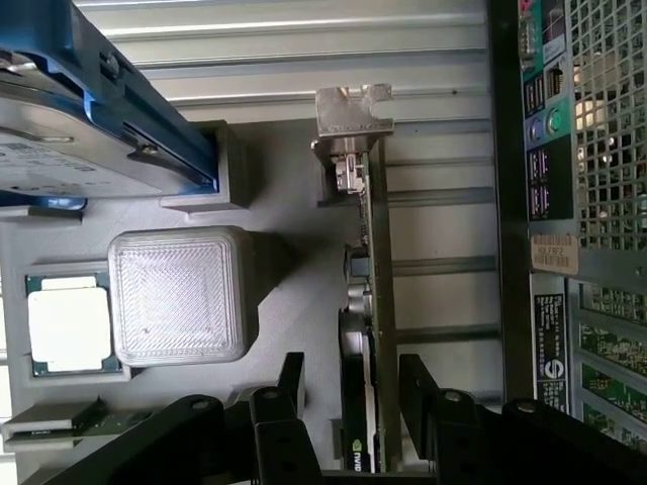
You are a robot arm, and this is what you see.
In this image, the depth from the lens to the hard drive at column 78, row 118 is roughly 96 millimeters.
